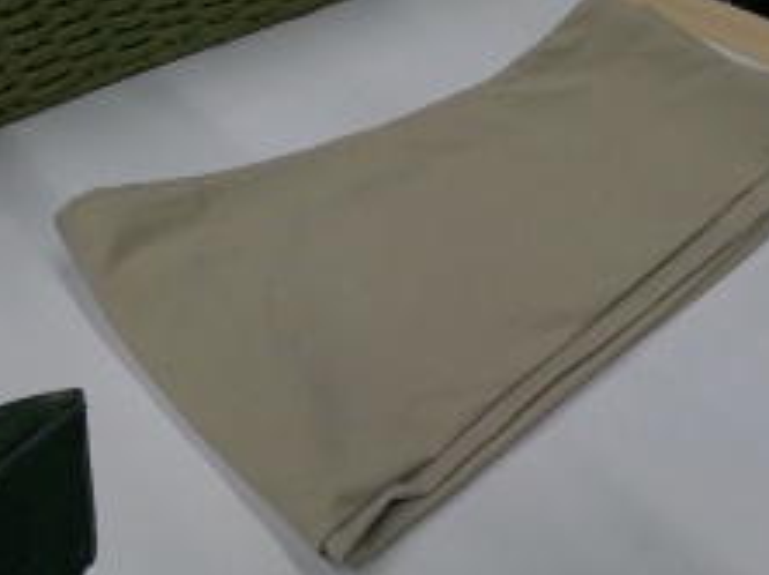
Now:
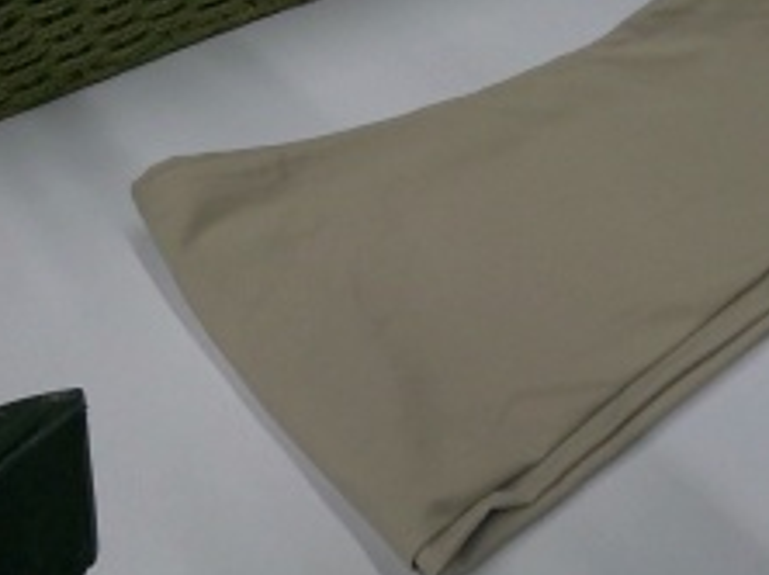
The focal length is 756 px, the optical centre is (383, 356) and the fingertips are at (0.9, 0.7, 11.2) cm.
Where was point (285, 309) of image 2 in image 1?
[203, 327]
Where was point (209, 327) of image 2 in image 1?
[131, 346]
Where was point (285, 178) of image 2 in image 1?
[203, 206]
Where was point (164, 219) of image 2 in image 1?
[87, 247]
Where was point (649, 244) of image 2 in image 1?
[536, 259]
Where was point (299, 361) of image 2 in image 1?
[216, 375]
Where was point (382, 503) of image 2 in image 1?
[293, 498]
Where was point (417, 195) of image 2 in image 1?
[327, 220]
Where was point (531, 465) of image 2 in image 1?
[430, 460]
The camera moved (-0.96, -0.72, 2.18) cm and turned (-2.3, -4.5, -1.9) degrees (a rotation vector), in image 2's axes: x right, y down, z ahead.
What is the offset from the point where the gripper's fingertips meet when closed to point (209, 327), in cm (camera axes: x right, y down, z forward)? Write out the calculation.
In image 1: (131, 346)
Lens distortion: small
With the camera's turn undone = (131, 346) rotated by (2.3, 4.5, 1.9) degrees = (196, 309)
Shift in y = 309 - 327 = -18 px
Pixels from centre = 309 - 356 = -47 px
Depth = (focal length * move down - pixels from centre * move ahead) / shift = (756 * (-0.72) - (-47) * 2.18) / (-18) = (-544.32 - (-102.46)) / (-18) = -441.86 / (-18) = 24.5 cm
Right of the camera = (x - centre x) * depth / focal length = (209 - 383) * 24.5 / 756 = -5.6 cm
Down from the camera = (y - centre y) * depth / focal length = (327 - 356) * 24.5 / 756 = -0.9 cm
Offset = (right, down, depth) - fingertips = (-5.6, -0.9, 24.5) - (0.9, 0.7, 11.2) = (-6.5, -1.6, 13.3) cm
Between the fingers? no
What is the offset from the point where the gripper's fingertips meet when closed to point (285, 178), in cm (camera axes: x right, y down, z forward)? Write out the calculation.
In image 1: (203, 206)
Lens distortion: small
With the camera's turn undone = (203, 206) rotated by (2.3, 4.5, 1.9) degrees = (269, 172)
Shift in x = 269 - 285 = -16 px
Pixels from centre = 269 - 383 = -114 px
Depth = (focal length * move right - pixels from centre * move ahead) / shift = (756 * (-0.96) - (-114) * 2.18) / (-16) = (-725.76 - (-248.52)) / (-16) = -477.24 / (-16) = 29.8 cm
Right of the camera = (x - centre x) * depth / focal length = (285 - 383) * 29.8 / 756 = -3.9 cm
Down from the camera = (y - centre y) * depth / focal length = (178 - 356) * 29.8 / 756 = -7.0 cm
Offset = (right, down, depth) - fingertips = (-3.9, -7.0, 29.8) - (0.9, 0.7, 11.2) = (-4.8, -7.7, 18.6) cm
Between the fingers? no
